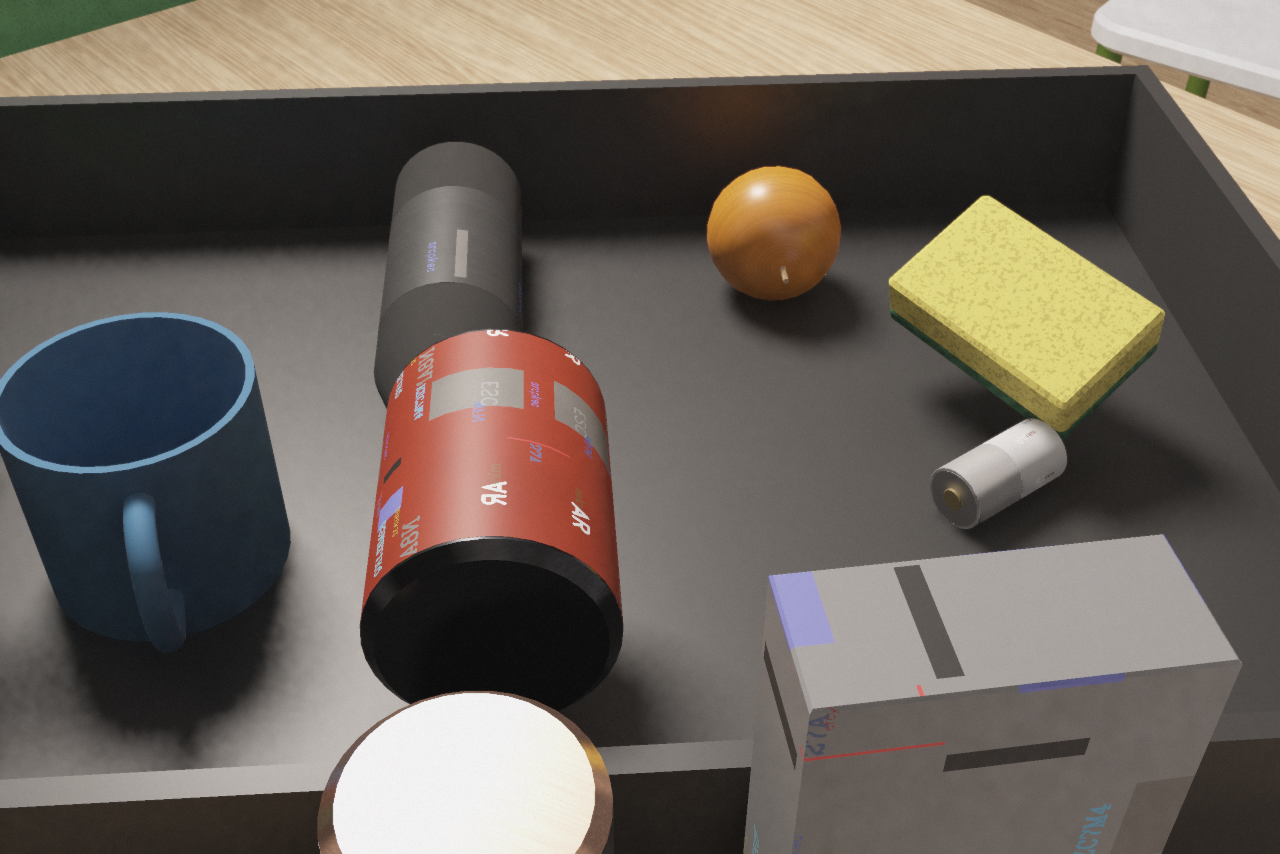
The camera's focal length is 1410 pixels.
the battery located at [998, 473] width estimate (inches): 1.0
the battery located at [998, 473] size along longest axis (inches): 2.2
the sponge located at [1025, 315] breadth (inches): 2.5
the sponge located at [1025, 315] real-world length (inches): 3.8
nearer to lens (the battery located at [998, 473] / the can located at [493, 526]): can
